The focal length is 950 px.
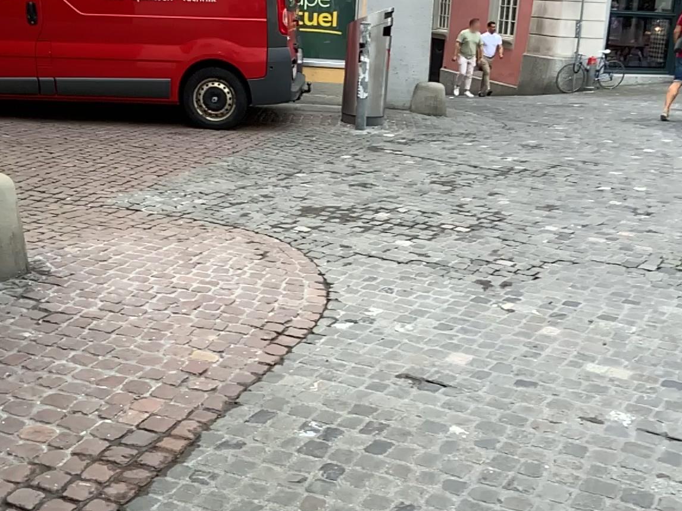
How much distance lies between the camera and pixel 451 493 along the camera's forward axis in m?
2.84

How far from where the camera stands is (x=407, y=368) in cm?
380

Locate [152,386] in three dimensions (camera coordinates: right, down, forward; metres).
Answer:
(-0.70, 0.49, 3.56)

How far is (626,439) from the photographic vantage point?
10.5 feet

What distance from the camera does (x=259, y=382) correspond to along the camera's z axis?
3661 mm

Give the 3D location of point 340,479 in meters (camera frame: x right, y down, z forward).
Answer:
(0.00, 0.69, 2.92)

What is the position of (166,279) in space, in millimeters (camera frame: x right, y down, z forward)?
(-863, 118, 4712)

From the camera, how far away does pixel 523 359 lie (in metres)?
3.90

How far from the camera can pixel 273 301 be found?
179 inches

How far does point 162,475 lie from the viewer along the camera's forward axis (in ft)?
9.70

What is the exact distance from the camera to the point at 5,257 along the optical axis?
14.8 ft

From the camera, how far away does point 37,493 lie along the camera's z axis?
9.19 feet
